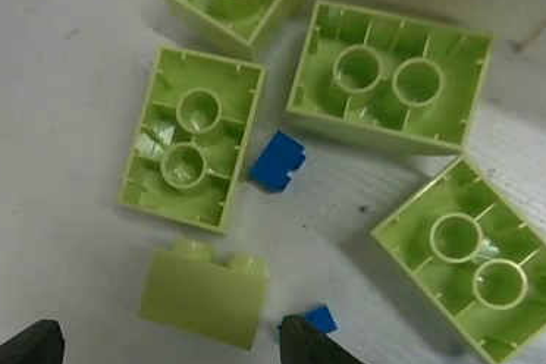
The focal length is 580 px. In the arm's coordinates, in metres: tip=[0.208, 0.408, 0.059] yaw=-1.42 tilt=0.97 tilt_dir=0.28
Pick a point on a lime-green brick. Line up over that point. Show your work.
Lime-green brick: at (483, 264)
Spot straight below the gripper: (172, 329)
Offset right in the picture ≈ 0.078 m
Offset up in the picture ≈ 0.016 m
Picture right, in the arm's axes = (cos(yaw), sin(yaw)) = (cos(-1.42), sin(-1.42)) = (0.150, -0.989)
Picture up, in the arm's axes = (-sin(yaw), cos(yaw)) = (0.989, 0.150)
Move = offset right · picture right + offset up · picture up = 0.078 · (0.150, -0.989) + 0.016 · (0.989, 0.150) = (0.028, -0.075) m
Target = tip + move = (0.208, 0.408) + (0.028, -0.075) = (0.236, 0.333) m
Distance to move = √(0.028² + (-0.075)²) = 0.080 m
Lined up before the move (within 0.02 m)? 0.080 ≥ 0.02, so no
